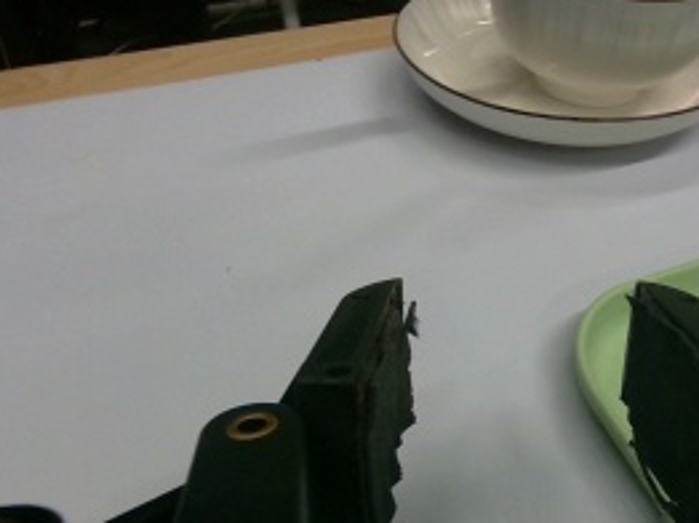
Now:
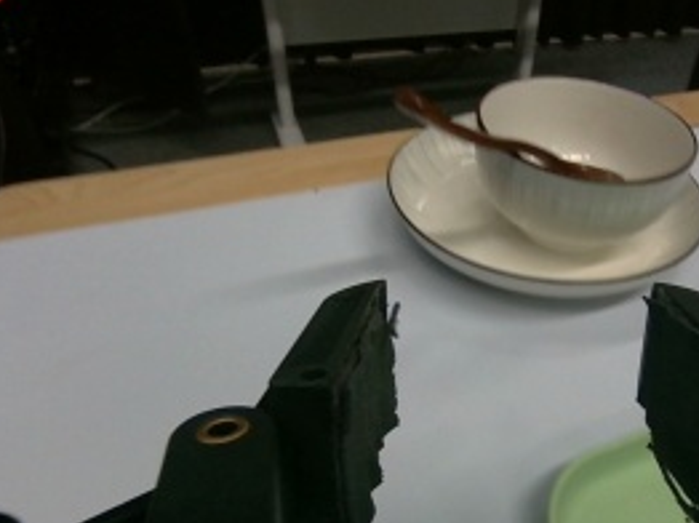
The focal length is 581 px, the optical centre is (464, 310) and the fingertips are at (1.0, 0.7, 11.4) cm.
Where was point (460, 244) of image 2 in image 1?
[475, 100]
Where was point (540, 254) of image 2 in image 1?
[564, 110]
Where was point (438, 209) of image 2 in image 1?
[451, 68]
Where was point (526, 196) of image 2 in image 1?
[547, 30]
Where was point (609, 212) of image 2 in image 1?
[640, 44]
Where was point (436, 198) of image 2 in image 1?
[448, 58]
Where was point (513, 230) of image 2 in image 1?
[536, 89]
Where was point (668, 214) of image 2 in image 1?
out of view
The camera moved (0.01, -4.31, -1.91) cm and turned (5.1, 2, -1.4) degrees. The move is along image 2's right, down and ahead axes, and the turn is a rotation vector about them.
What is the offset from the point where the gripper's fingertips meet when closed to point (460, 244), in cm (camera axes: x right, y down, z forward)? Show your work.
Same point in image 1: (475, 100)
Lens distortion: small
Corrected for the turn = (475, 100) rotated by (-5.1, -2, 1.4) degrees = (459, 157)
Disparity in y = 157 - 244 = -87 px
Pixels from centre = 157 - 310 = -153 px
Depth = (focal length * move down - pixels from centre * move ahead) / disparity = (581 * (-4.31) - (-153) * (-1.91)) / (-87) = (-2504.11 - 292.23) / (-87) = -2796.34 / (-87) = 32.1 cm
Right of the camera = (x - centre x) * depth / focal length = (460 - 464) * 32.1 / 581 = -0.2 cm
Down from the camera = (y - centre y) * depth / focal length = (244 - 310) * 32.1 / 581 = -3.6 cm
Offset = (right, down, depth) - fingertips = (-0.2, -3.6, 32.1) - (1.0, 0.7, 11.4) = (-1.2, -4.3, 20.7) cm
Between the fingers? no
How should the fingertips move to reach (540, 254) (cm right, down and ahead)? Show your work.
Same point in image 1: (564, 110)
Lens distortion: small
Corrected for the turn = (564, 110) rotated by (-5.1, -2, 1.4) degrees = (545, 169)
Disparity in y = 169 - 254 = -85 px
Pixels from centre = 169 - 310 = -141 px
Depth = (focal length * move down - pixels from centre * move ahead) / disparity = (581 * (-4.31) - (-141) * (-1.91)) / (-85) = (-2504.11 - 269.31) / (-85) = -2773.42 / (-85) = 32.6 cm
Right of the camera = (x - centre x) * depth / focal length = (540 - 464) * 32.6 / 581 = 4.3 cm
Down from the camera = (y - centre y) * depth / focal length = (254 - 310) * 32.6 / 581 = -3.1 cm
Offset = (right, down, depth) - fingertips = (4.3, -3.1, 32.6) - (1.0, 0.7, 11.4) = (3.3, -3.8, 21.2) cm
Between the fingers? no
